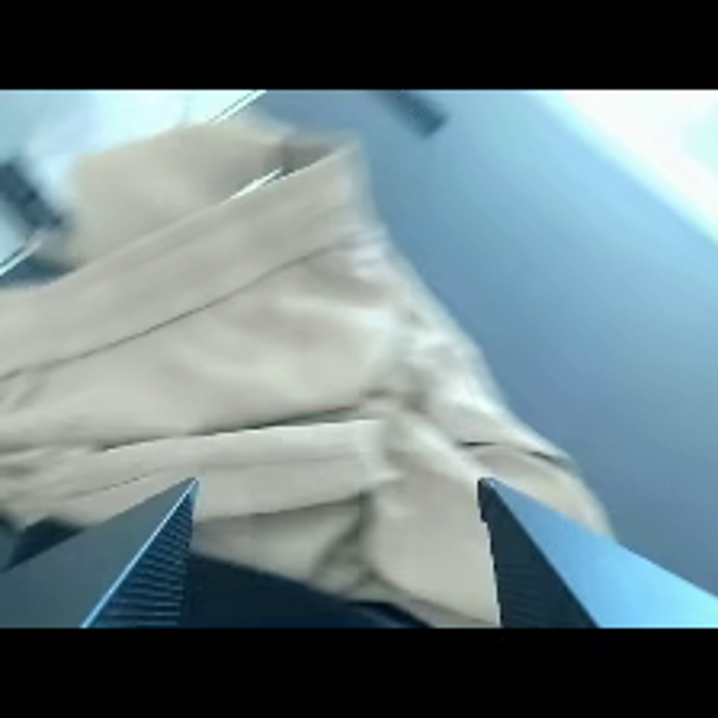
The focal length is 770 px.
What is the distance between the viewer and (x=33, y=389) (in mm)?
429

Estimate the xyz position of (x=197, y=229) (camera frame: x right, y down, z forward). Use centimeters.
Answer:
(-8.3, -8.6, 46.7)

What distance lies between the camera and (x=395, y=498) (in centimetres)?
45.3

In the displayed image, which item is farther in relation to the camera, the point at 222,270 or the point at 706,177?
the point at 706,177

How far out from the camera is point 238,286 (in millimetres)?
469

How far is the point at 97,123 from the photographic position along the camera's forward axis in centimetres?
60.9

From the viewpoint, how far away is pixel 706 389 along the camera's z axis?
2.108 feet

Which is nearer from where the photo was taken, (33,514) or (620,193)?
(33,514)

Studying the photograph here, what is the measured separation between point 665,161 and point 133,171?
53.9 centimetres

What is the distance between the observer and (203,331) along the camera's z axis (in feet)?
1.488

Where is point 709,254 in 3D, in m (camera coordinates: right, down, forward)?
(0.353, -0.110, 0.725)

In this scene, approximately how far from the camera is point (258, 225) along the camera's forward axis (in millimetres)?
480

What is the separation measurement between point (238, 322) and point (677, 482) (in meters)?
0.362

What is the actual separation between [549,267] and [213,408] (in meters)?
0.360

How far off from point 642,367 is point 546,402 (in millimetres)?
105

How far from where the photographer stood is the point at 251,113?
66.5 centimetres

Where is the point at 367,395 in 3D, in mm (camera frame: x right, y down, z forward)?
(19, 14, 462)

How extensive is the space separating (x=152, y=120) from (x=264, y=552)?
1.239ft

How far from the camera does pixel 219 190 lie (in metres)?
0.526

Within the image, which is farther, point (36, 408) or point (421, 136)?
point (421, 136)

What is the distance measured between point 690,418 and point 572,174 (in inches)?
10.10
